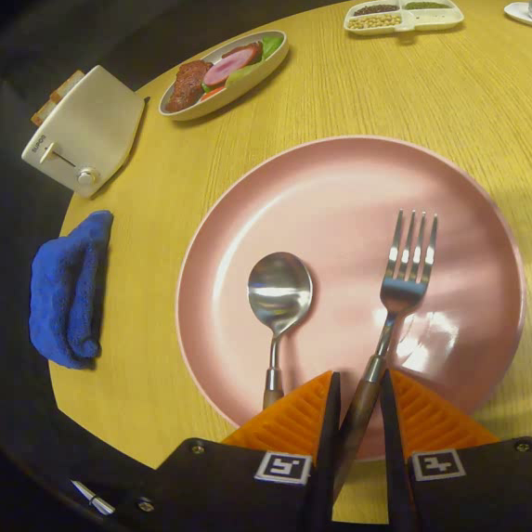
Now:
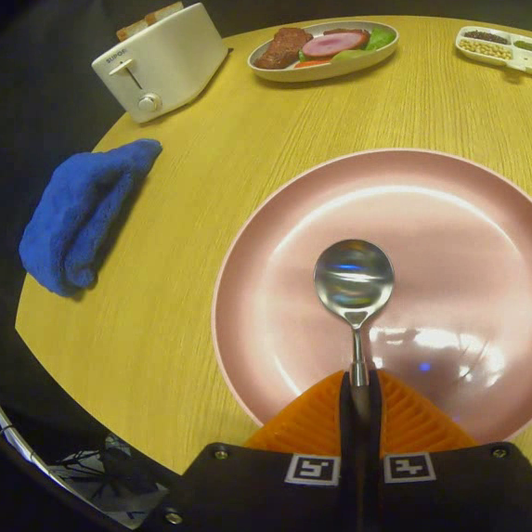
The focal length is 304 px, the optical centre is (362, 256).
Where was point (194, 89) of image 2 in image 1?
[123, 150]
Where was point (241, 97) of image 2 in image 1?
[165, 145]
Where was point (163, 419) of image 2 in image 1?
hidden
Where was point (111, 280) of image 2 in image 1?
[111, 345]
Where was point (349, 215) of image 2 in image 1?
[270, 225]
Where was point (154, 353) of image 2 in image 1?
[162, 393]
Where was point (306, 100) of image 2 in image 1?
[217, 129]
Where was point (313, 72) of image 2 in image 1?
[218, 100]
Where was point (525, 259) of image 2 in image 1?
[447, 216]
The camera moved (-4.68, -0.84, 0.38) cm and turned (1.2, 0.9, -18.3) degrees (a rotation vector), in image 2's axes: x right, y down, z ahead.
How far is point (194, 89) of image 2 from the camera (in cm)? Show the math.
Match in image 1: (123, 150)
Lens distortion: too large to triangulate
Depth ≈ 28.8 cm
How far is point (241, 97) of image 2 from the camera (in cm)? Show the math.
Match in image 1: (165, 145)
Lens distortion: too large to triangulate
Depth ≈ 29.0 cm
